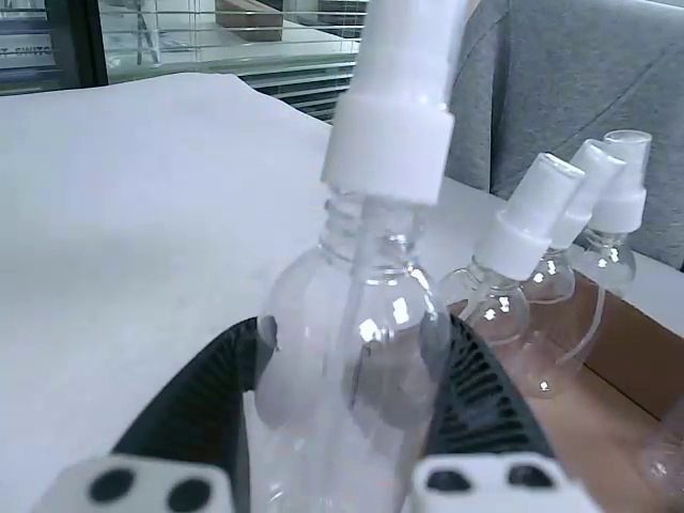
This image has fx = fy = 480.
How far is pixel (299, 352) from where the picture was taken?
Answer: The distance from the camera to pixel (299, 352) is 11.3 centimetres.
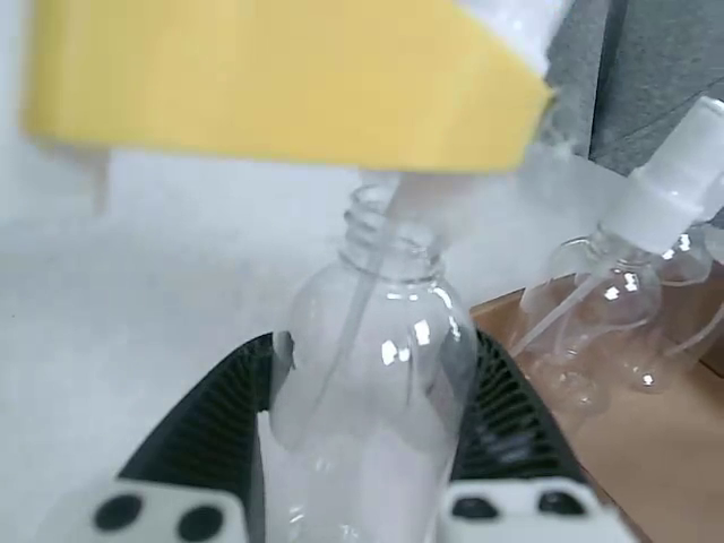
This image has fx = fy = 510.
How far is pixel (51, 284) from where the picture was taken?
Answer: The distance from the camera to pixel (51, 284) is 25.6 centimetres.
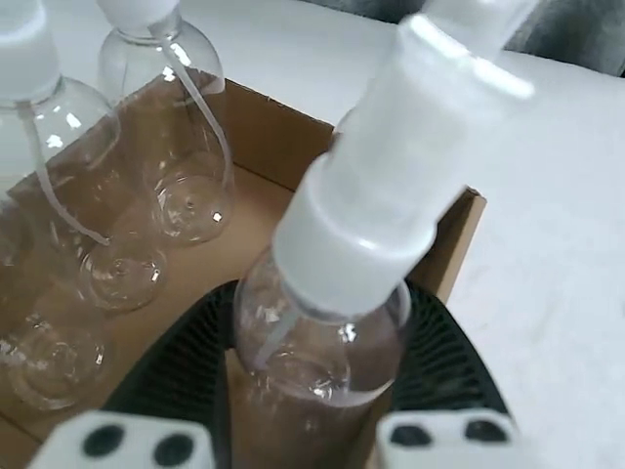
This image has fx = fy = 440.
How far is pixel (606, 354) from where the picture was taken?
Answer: The distance from the camera to pixel (606, 354) is 20.8 centimetres.
